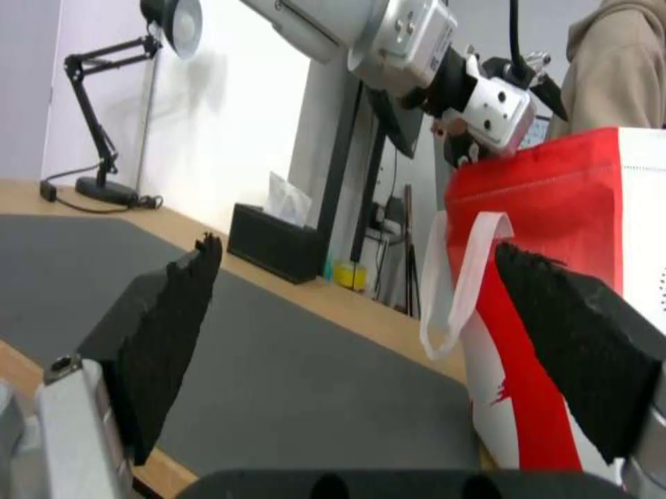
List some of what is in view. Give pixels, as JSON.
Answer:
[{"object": "bag", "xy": [556, 180]}]

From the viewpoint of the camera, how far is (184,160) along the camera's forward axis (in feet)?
3.512

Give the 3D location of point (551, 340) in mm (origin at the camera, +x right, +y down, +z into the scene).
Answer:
(68, 22, 104)

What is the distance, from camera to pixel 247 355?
0.441 m

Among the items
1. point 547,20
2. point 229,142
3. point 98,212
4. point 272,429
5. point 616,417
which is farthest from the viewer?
point 547,20

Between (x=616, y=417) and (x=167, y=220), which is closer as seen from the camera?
(x=616, y=417)

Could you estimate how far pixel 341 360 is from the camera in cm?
51.0

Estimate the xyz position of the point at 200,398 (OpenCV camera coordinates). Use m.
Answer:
(-0.137, 0.115, 0.342)

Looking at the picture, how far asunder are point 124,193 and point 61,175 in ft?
1.436

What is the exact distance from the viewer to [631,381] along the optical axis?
0.080 m

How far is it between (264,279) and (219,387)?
37.7 cm

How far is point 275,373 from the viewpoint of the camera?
425 millimetres

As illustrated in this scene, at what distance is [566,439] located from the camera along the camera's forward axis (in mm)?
286

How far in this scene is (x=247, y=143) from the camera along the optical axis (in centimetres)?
99.3

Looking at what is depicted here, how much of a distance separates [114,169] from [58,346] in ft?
2.485

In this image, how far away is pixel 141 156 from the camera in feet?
3.666

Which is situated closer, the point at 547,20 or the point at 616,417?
the point at 616,417

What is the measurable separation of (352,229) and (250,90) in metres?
0.758
